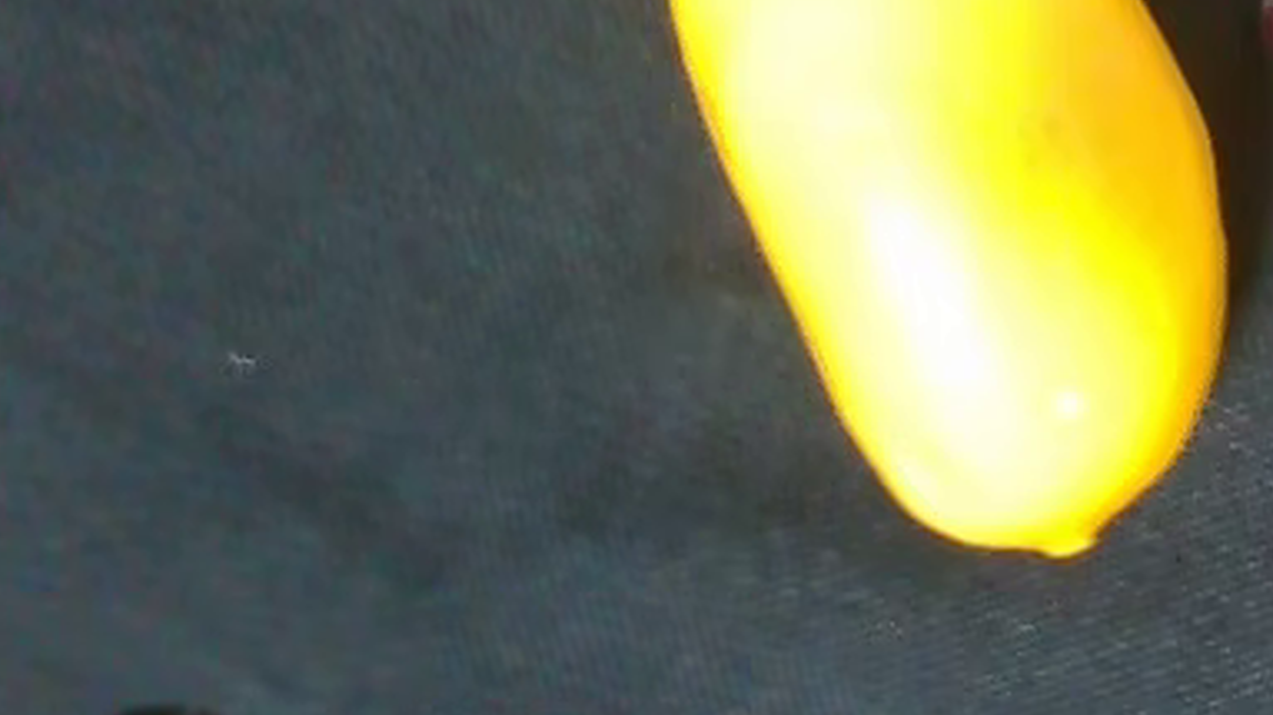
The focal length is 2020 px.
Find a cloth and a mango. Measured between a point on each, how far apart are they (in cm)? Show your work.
Cloth: at (300, 357), depth ≈ 29.5 cm
Mango: at (948, 111), depth ≈ 24.2 cm
Difference in the image plane ≈ 9.7 cm
Depth difference = 29.5 − 24.2 = 5.3 cm
Distance = √(difference in the image plane² + depth difference²) = √(9.7² + 5.3²) = 11.1 cm
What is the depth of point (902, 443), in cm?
25.8
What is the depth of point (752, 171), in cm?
25.3
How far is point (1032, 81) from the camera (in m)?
0.243
